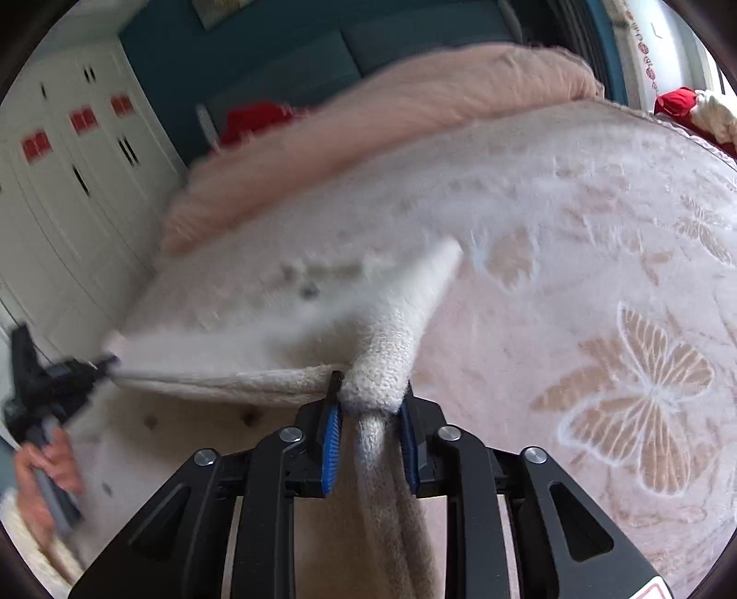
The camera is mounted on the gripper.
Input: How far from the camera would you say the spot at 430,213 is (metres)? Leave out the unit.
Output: 0.331
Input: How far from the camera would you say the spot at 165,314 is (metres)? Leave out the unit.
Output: 0.484
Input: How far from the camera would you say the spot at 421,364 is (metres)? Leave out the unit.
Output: 0.196
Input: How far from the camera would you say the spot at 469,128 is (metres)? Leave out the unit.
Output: 0.561
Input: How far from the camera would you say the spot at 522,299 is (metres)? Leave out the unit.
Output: 0.196
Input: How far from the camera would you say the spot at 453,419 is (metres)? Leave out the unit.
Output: 0.160
